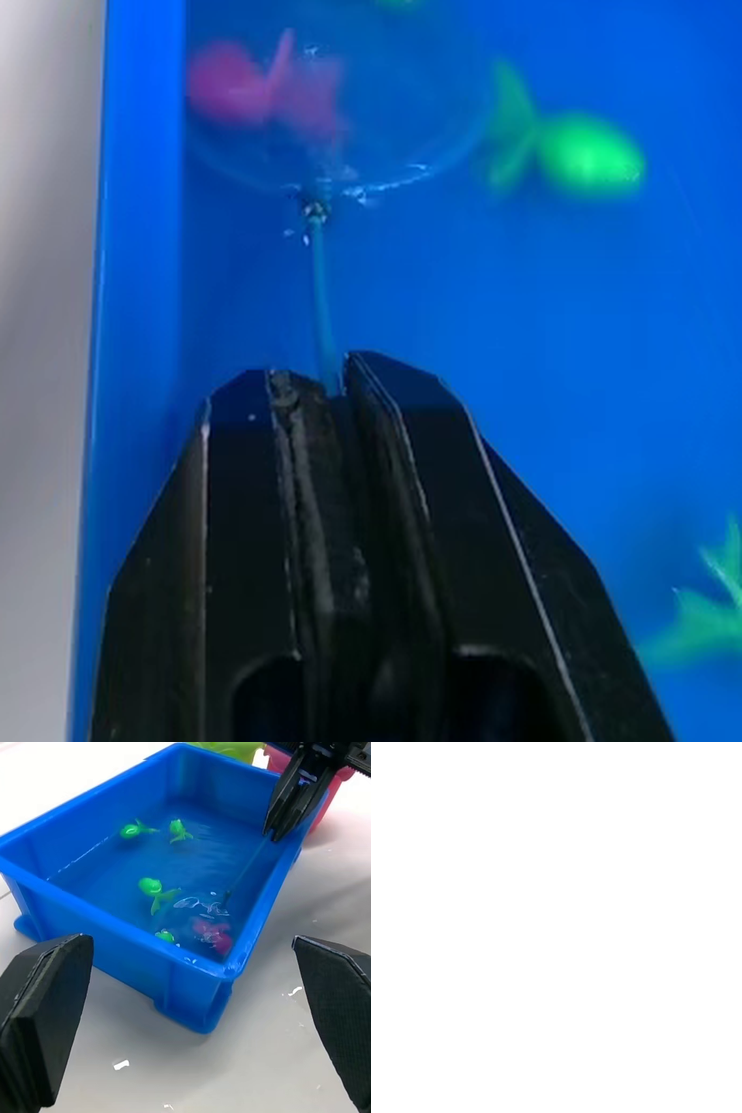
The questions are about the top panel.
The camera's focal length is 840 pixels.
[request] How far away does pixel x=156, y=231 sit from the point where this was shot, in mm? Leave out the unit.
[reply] 93
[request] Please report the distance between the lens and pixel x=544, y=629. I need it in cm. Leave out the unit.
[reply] 6.1
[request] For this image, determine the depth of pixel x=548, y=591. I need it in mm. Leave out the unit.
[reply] 63
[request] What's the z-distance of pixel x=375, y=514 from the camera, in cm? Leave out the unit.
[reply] 7.1
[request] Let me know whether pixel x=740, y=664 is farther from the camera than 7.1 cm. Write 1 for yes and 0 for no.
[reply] 1
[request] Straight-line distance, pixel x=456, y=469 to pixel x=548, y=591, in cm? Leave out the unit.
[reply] 1.2
